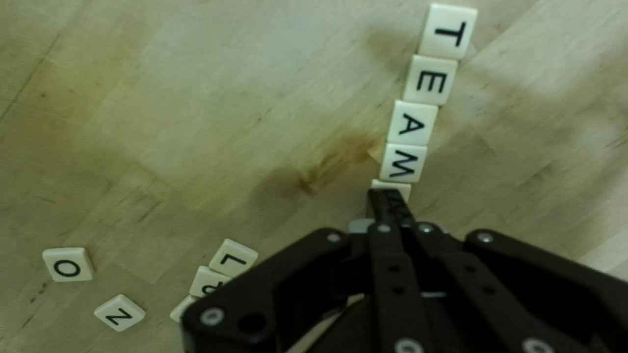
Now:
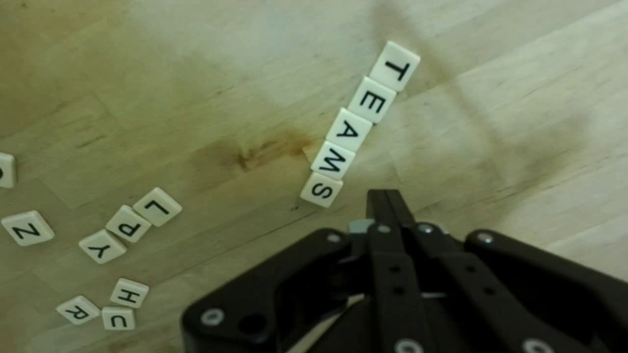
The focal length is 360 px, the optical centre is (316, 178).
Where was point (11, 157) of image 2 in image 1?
[81, 249]
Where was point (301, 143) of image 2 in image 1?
[364, 146]
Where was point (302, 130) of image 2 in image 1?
[361, 130]
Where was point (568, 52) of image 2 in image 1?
out of view
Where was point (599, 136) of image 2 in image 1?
out of view
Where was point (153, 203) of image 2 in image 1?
[227, 256]
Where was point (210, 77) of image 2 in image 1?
[245, 105]
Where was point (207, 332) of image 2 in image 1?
on the gripper
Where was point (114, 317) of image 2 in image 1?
out of view
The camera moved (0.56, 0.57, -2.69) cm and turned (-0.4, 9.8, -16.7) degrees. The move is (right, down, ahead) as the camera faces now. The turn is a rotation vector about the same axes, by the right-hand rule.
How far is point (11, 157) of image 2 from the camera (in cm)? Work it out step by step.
Same point in image 1: (81, 249)
Lens distortion: small
With the camera's turn undone = (81, 249) rotated by (0.4, -9.8, 16.7) degrees = (-31, 166)
Shift in x = -31 − 11 = -42 px
Pixels from centre = -31 − 316 = -347 px
Depth = (focal length × move right − pixels from centre × move ahead) / shift = (360 × 0.56 − (-347) × (-2.69)) / (-42) = (201.6 − 933.43) / (-42) = -731.83 / (-42) = 17.4 cm
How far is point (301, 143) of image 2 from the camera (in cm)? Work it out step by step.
Same point in image 1: (364, 146)
Lens distortion: small
With the camera's turn undone = (364, 146) rotated by (0.4, -9.8, 16.7) degrees = (310, 150)
Shift in x = 310 − 301 = 9 px, too small to triangulate
Depth ≈ 19.0 cm
